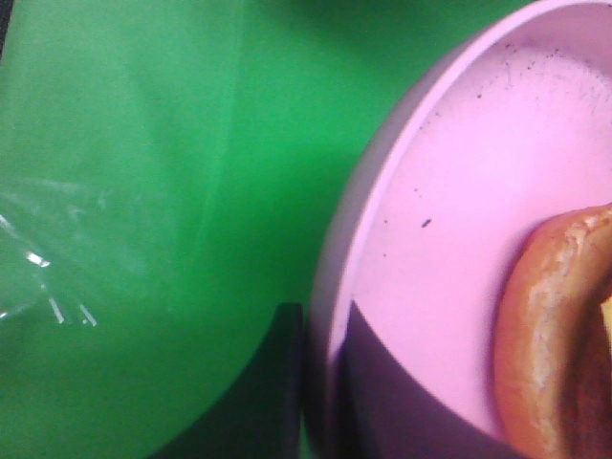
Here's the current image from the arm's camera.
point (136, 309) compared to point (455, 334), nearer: point (455, 334)
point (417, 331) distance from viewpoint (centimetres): 13.7
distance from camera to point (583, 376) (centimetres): 14.1
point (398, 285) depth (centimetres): 13.2
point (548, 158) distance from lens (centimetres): 15.6
